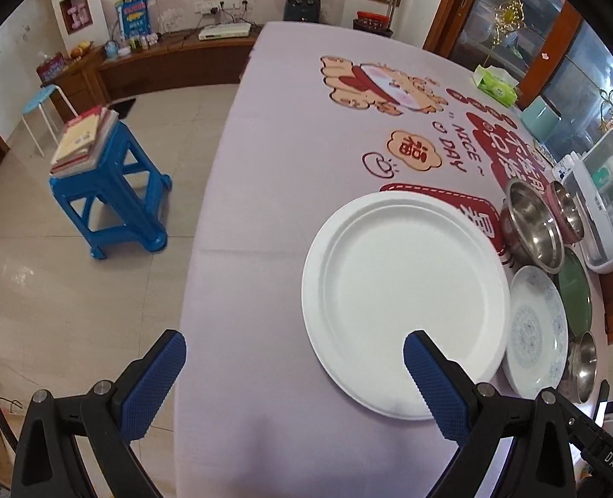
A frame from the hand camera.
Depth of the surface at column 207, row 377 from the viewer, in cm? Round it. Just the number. 19
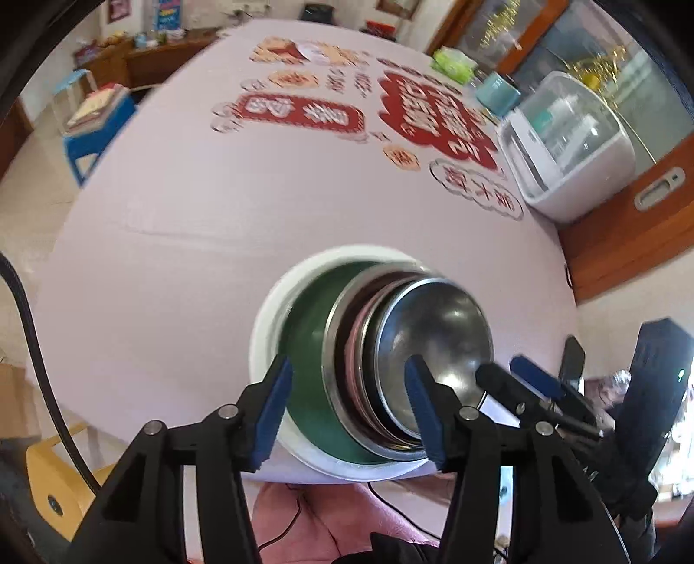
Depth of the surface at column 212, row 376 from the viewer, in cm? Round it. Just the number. 20
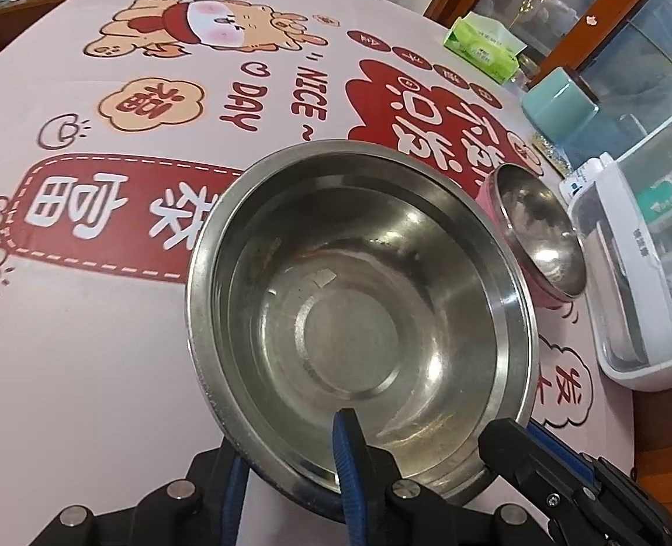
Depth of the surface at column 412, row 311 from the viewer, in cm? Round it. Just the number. 18
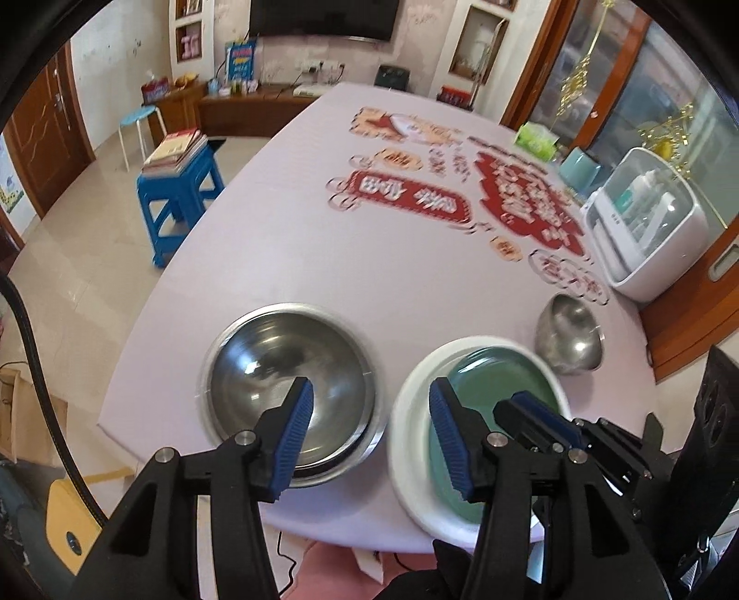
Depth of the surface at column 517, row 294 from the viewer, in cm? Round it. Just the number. 37
